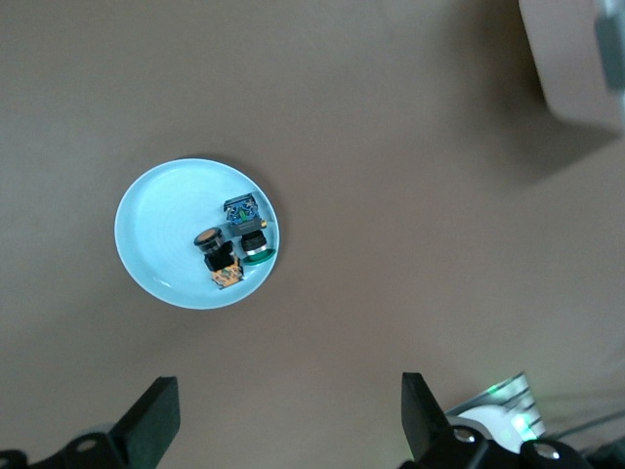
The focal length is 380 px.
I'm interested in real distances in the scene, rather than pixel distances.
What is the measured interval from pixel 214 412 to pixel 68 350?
0.21m

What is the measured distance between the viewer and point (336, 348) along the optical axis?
540 millimetres

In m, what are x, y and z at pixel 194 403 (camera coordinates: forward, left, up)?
(0.538, 0.173, -0.235)

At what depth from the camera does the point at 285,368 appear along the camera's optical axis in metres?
0.54

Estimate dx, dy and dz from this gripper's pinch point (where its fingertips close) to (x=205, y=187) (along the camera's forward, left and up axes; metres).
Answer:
(0.271, 0.116, 0.122)

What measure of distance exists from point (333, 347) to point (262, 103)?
33.8 centimetres

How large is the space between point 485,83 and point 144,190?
1.358 feet

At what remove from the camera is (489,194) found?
0.49 meters

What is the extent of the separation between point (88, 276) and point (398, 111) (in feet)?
1.38

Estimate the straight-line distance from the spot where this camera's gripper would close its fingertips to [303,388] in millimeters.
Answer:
423

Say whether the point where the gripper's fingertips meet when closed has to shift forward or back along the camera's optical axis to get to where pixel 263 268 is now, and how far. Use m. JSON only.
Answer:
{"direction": "forward", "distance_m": 0.307}

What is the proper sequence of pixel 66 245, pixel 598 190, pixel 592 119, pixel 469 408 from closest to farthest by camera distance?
pixel 592 119 < pixel 66 245 < pixel 598 190 < pixel 469 408

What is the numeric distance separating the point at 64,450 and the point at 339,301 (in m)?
0.43

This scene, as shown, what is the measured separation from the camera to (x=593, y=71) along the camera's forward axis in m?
0.34

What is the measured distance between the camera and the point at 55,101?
38.8cm

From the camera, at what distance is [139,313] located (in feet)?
1.57

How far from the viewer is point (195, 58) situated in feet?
1.29

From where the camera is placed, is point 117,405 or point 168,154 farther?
point 117,405

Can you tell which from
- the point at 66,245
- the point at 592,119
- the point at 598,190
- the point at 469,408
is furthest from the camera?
the point at 469,408

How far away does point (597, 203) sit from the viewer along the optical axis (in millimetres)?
518

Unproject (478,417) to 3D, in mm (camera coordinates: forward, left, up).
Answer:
(601, -260, -286)

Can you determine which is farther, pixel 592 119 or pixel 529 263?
pixel 529 263

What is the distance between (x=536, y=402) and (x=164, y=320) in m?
0.61

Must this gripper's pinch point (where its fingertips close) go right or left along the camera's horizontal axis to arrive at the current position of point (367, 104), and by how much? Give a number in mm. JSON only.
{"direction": "right", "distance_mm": 70}

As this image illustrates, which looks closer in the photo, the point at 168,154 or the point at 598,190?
the point at 168,154

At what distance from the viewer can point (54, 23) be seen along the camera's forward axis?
36.6cm

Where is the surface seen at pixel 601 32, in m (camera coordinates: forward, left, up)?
(0.304, -0.230, 0.166)
